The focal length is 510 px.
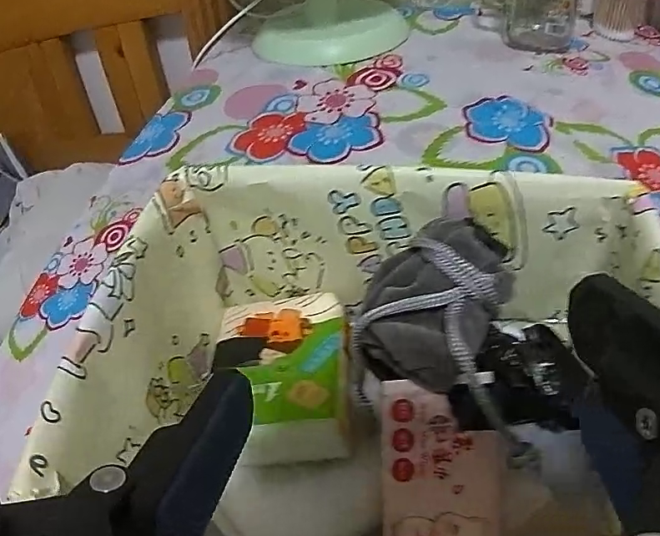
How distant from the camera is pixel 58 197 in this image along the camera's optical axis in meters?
0.544

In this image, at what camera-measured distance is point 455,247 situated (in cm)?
17.2

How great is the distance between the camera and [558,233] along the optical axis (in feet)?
0.619

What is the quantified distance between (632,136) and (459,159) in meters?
0.154

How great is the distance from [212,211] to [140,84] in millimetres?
607

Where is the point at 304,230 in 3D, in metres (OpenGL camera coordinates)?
(-0.010, 0.016, -0.212)

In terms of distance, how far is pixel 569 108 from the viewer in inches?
15.36

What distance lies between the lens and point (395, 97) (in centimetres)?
42.5

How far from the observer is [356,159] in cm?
36.9

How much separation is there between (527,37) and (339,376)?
43.7 centimetres

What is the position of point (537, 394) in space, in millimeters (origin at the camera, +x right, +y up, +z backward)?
(73, -46, -170)

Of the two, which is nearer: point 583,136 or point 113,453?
point 113,453

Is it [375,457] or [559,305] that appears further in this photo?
[559,305]

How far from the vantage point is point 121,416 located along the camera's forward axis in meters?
0.163

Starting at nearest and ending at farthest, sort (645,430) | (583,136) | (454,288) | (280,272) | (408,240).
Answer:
(645,430) → (454,288) → (408,240) → (280,272) → (583,136)

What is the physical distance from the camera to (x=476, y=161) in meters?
0.351

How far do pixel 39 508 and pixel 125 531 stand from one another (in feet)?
0.065

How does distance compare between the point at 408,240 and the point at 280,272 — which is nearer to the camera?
the point at 408,240

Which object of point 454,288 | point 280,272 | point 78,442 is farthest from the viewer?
point 280,272

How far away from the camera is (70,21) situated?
64.1 centimetres

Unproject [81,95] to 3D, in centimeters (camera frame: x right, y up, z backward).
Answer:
(-42.7, 27.6, -75.6)

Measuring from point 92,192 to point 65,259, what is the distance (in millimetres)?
207

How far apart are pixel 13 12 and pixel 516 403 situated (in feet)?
2.859
